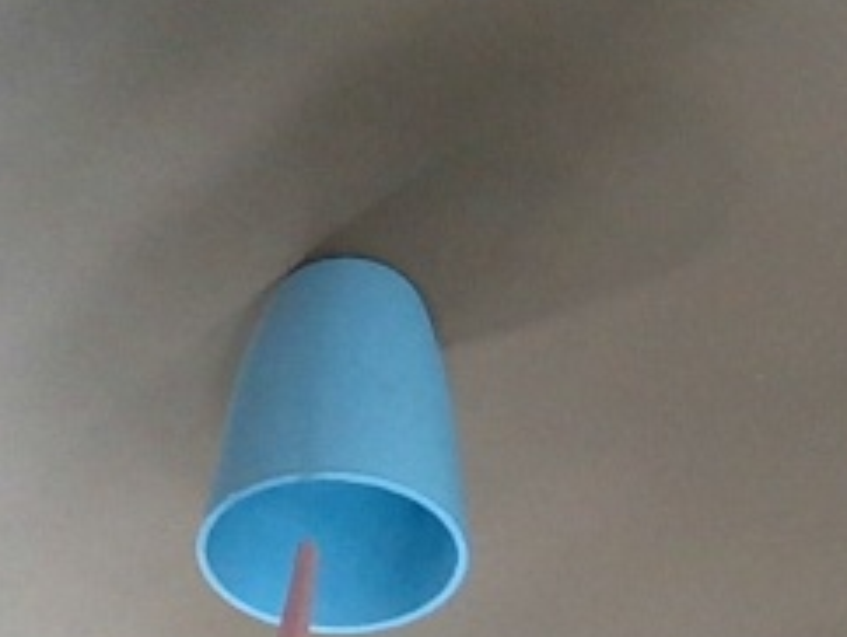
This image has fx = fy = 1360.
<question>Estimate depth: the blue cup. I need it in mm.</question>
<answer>377 mm</answer>
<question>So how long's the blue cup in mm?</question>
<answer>114 mm</answer>
